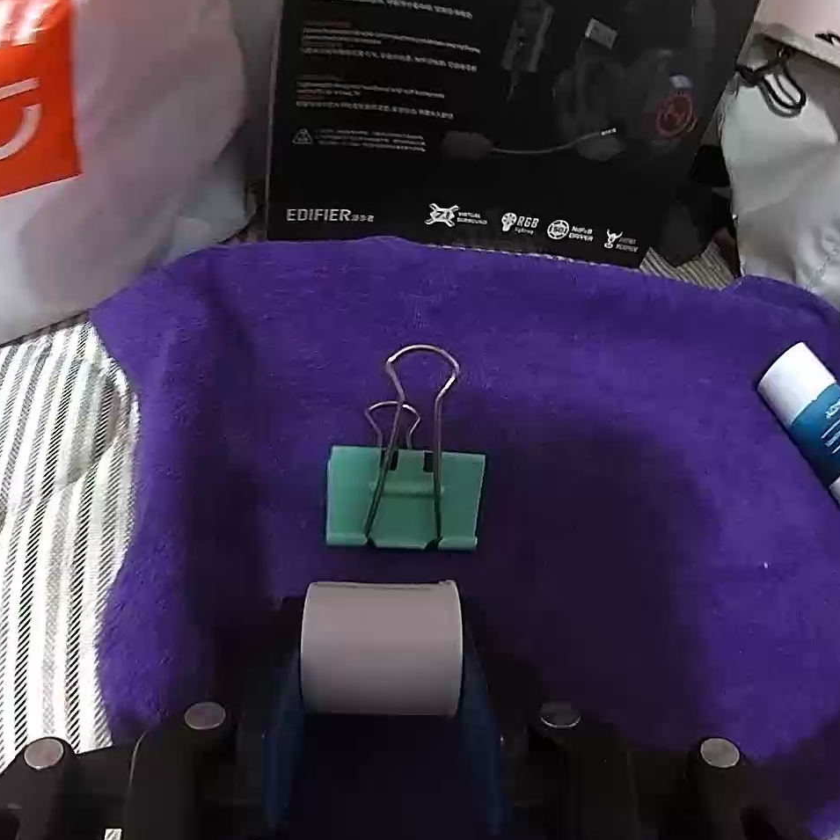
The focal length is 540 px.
Next, the distance between the green binder clip near (x=404, y=499) and the grey roll near (x=380, y=646). Tell me briefly.

Just about 5.1cm.

Checking: how far is the black headset box from my camera right now? Tell me briefly.

Close to 16.4cm.

Checking: how far is the grey roll from my camera right now? Tell me briefly.

Around 9.7cm.

I need the width of the grey roll. Answer in a sentence.

I'd put it at 3.1cm.

Is the green binder clip farther from the camera than the purple towel, or is it the other way around? Answer in a sentence.

The purple towel is farther.

What's the length of the vector from the black headset box near (x=511, y=58) to the purple towel near (x=609, y=437)? Answer in a sentence.

They're about 15.8cm apart.

